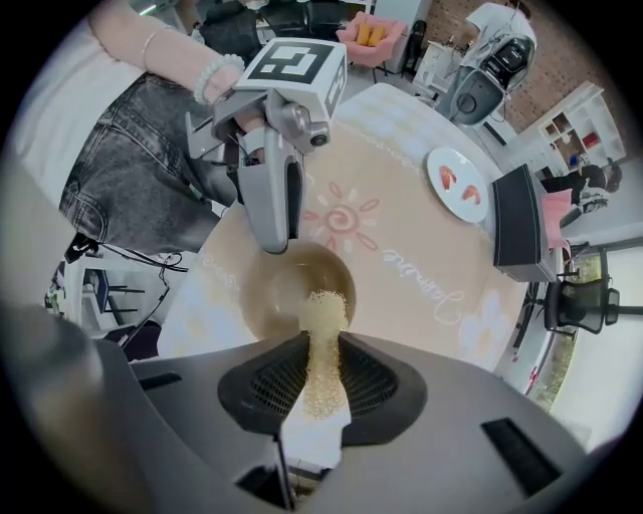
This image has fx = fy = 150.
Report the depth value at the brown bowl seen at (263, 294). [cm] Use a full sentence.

The camera's distance to the brown bowl seen at (263, 294) comes out to 19.6cm.

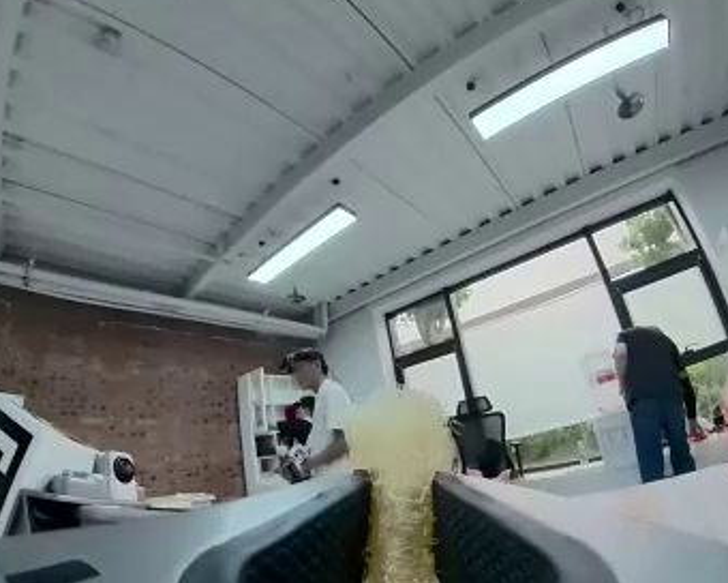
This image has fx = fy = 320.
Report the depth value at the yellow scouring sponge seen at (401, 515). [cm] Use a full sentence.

The camera's distance to the yellow scouring sponge seen at (401, 515) comes out to 9.1cm.

